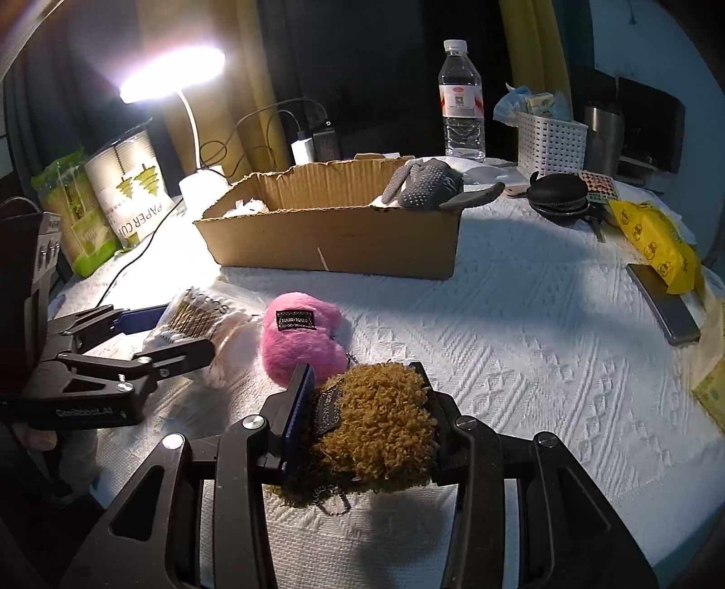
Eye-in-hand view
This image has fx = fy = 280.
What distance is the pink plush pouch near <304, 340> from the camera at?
0.163 m

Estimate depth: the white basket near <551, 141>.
0.291 m

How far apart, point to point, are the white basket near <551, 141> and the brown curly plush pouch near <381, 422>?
0.440 m

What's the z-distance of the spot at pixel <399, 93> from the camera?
0.706 m

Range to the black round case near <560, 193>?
0.242 m

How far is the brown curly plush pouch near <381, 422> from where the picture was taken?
0.078 m

